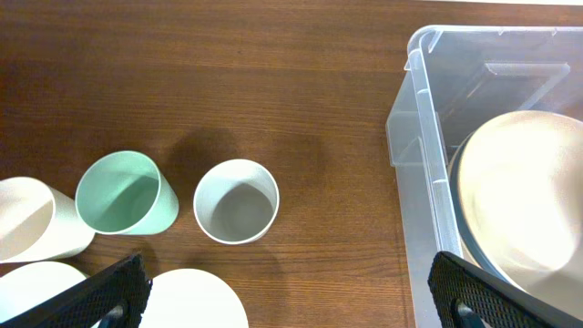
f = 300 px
Could you estimate how far point (144, 71) is from the camera?
[A] 20 cm [B] 42 cm

B

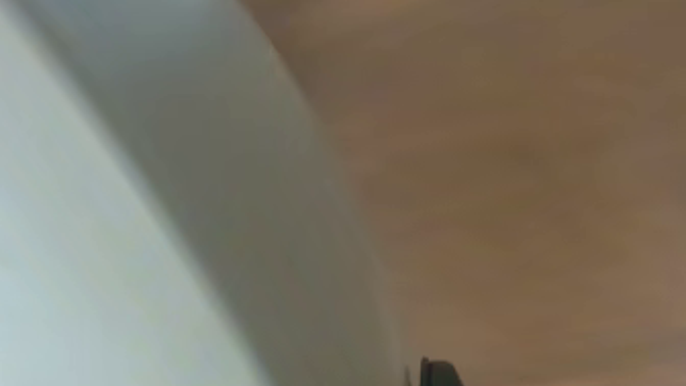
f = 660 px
Could you estimate how far point (529, 352) is from the camera?
[A] 52 cm [B] 25 cm [C] 36 cm [D] 17 cm

C

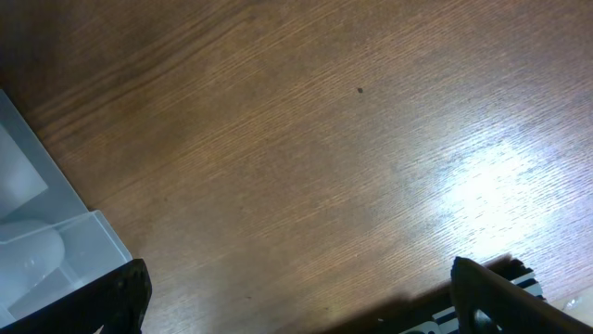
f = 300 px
Could you estimate how far point (49, 78) is from the camera?
[A] 7 cm [B] 28 cm [C] 11 cm [D] 17 cm

B

